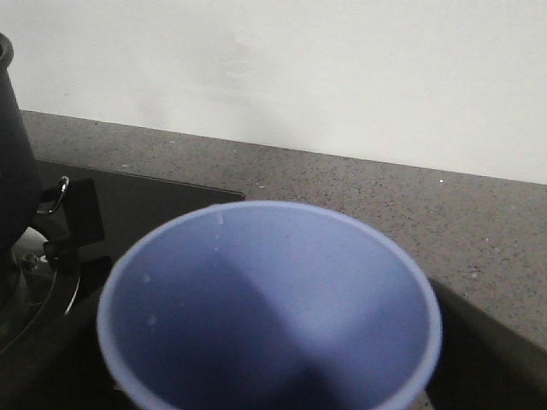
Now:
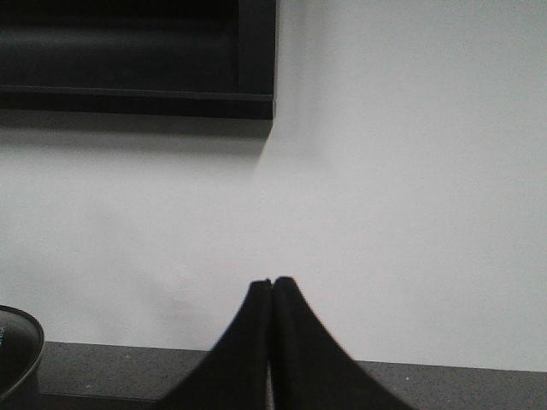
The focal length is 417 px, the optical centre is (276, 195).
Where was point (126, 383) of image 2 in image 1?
[170, 167]
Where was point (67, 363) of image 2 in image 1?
[103, 141]
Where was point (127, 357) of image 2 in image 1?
[172, 142]
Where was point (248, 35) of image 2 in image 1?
out of view
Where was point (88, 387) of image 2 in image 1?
[125, 166]
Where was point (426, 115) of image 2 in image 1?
out of view
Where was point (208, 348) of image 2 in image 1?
[269, 143]
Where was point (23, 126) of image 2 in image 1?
out of view
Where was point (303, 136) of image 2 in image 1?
out of view
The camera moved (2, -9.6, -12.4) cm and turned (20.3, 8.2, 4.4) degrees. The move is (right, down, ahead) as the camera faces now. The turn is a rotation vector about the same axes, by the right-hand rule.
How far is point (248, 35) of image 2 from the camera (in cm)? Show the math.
Same point in image 1: out of view, so can't triangulate
Depth ≈ 40.2 cm
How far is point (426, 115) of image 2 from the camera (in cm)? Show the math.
Same point in image 1: out of view, so can't triangulate
Depth ≈ 49.0 cm
